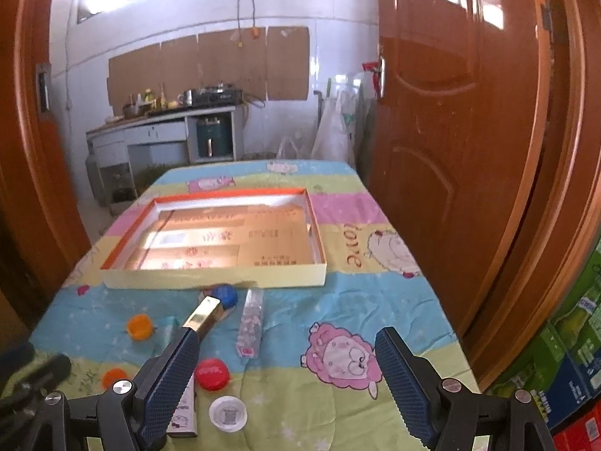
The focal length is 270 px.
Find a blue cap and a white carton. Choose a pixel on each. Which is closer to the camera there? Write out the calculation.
Blue cap: pixel (225, 294), depth ≈ 29.5 cm
White carton: pixel (185, 414), depth ≈ 18.3 cm
Comparison: 18.3 < 29.5
Closer: white carton
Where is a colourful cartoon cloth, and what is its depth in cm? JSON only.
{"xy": [351, 352], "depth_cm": 24.7}
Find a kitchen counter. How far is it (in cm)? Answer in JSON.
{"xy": [162, 129], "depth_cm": 154.1}
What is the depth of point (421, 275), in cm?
34.1
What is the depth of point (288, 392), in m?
0.214
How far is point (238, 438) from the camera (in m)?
0.178
